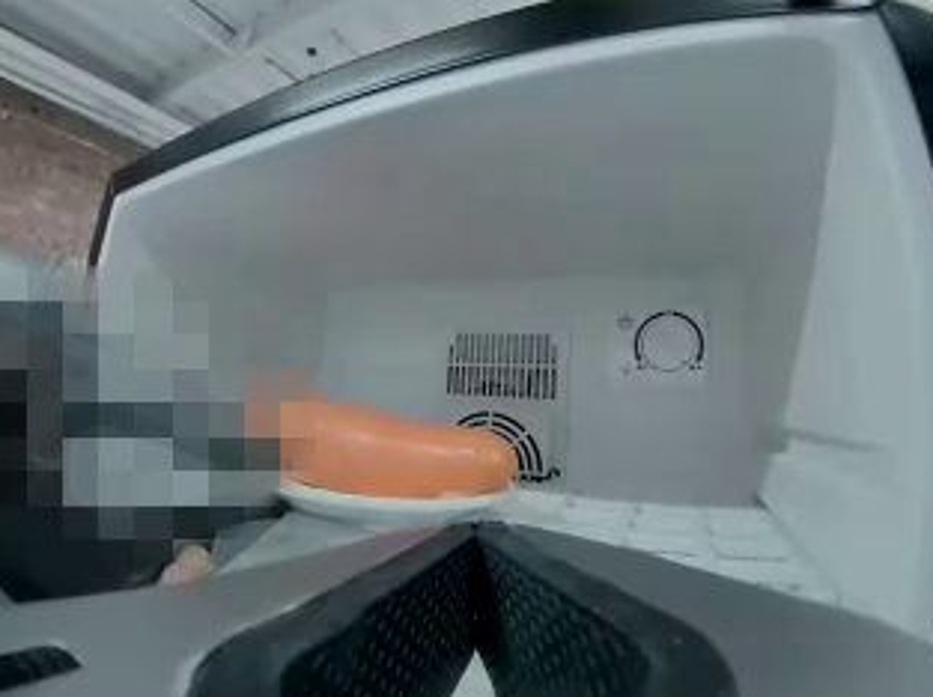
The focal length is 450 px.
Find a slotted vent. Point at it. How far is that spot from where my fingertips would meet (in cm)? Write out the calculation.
Where the fingertips would meet: at (450, 515), depth ≈ 10.7 cm
Slotted vent: at (493, 364), depth ≈ 33.2 cm
Forward = object depth − fingertip depth = 33.2 − 10.7 = 22.5 cm
Right of the fingertips ≈ 1.8 cm
Down from the fingertips ≈ -0.8 cm
Distance = √(forward² + right² + down²) = √(22.5² + 1.8² + (-0.8)²) = 22.6 cm
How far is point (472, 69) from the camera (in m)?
0.137
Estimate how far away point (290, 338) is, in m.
0.360
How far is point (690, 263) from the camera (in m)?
0.263
